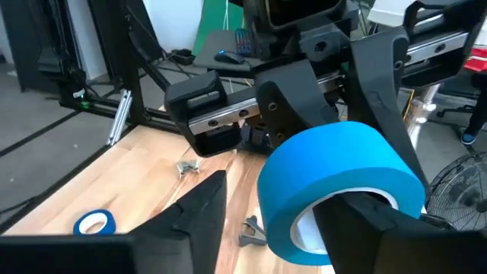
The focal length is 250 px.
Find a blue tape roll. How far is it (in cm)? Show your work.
Position in the image: (337, 159)
Endpoints: (264, 225), (397, 154)
Size in the image = √((397 − 264)² + (225 − 154)²) = 151 px
Physical size ≈ 5.4 cm
Distance from the camera = focal length × physical size ÷ size in the image = 250 × 5.4 ÷ 151 = 8.9 cm
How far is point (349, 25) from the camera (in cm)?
14.6
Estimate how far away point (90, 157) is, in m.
0.598
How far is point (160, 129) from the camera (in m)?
0.722
